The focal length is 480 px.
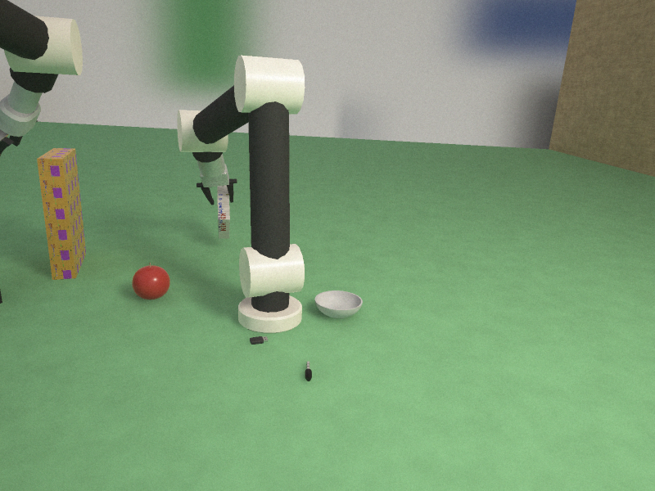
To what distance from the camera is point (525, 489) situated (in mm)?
610

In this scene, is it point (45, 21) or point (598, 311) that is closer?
point (45, 21)

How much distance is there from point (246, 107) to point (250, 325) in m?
0.420

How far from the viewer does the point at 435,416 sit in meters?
0.740

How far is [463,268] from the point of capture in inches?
55.06

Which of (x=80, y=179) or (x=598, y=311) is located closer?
(x=598, y=311)

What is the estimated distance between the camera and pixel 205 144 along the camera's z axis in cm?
118.7

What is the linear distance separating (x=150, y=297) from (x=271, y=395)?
0.438 metres

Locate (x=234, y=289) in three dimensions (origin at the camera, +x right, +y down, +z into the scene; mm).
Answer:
(-225, 106, 1170)

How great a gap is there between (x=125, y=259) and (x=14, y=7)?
798mm

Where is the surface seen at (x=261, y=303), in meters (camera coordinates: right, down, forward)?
(-0.133, 0.116, 0.975)

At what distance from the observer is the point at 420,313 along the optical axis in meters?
1.096

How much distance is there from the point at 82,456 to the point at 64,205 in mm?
685

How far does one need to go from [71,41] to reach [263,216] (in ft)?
1.360

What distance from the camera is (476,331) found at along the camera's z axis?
1.021 meters

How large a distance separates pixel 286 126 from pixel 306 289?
0.434 m

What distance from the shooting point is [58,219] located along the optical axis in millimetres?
1129

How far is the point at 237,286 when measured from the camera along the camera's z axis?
118.5cm

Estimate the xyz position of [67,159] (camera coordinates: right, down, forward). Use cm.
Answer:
(-61.9, -20.4, 115.1)

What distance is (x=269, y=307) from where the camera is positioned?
0.975 metres

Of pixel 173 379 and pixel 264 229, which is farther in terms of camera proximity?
pixel 264 229

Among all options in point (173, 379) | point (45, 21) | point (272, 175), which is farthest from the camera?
point (272, 175)

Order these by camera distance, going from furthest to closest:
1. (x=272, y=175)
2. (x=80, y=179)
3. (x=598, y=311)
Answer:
(x=80, y=179)
(x=598, y=311)
(x=272, y=175)
